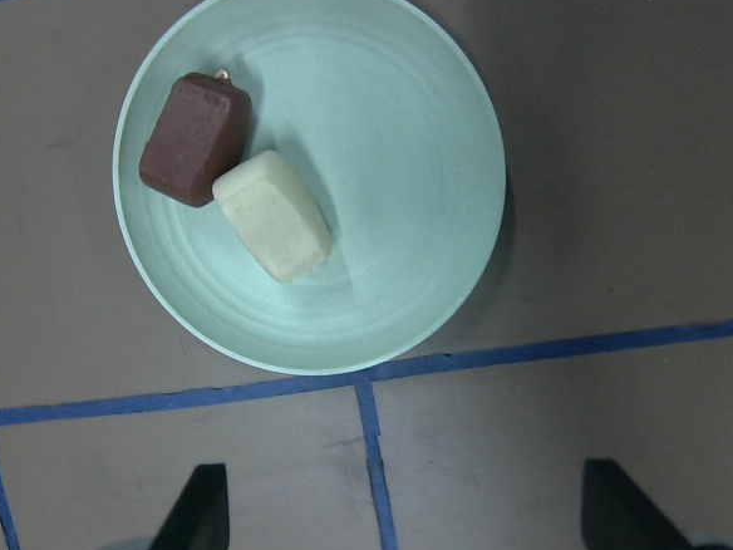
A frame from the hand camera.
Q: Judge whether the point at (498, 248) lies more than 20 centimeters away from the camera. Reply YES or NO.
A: YES
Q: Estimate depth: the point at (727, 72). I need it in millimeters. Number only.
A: 291
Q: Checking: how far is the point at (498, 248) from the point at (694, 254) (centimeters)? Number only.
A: 10.2
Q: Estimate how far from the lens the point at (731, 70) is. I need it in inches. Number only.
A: 11.4
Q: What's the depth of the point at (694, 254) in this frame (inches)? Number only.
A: 12.1
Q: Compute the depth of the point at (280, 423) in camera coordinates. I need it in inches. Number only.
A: 13.5
